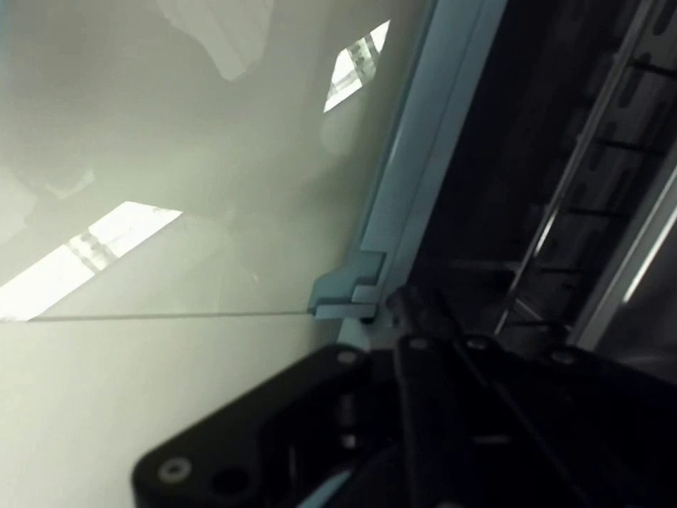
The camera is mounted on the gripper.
> What's the 3D distance the point at (462, 61) to the point at (405, 295) (millimetres)? Digits only.
78
> What's the 3D distance the point at (58, 236) to the point at (89, 416) (millimetres)? Digits only.
95
> What's the 3D distance the point at (123, 122) to the point at (137, 331) (millimetres)? Digits only.
92
> please estimate depth for the point at (74, 358)
In millimetres, please. Digits only.
217
> Is the gap between the camera and the point at (58, 236) smaller than 100 mm?
no
> Does the point at (137, 331) or the point at (405, 295) sit farther from the camera?
point at (137, 331)
> Can you tell how far the point at (123, 122) is from the camera (millimetres)? Digits only.
179
> The point at (89, 416) vs the point at (462, 61): is the first one nearer the camera?
no
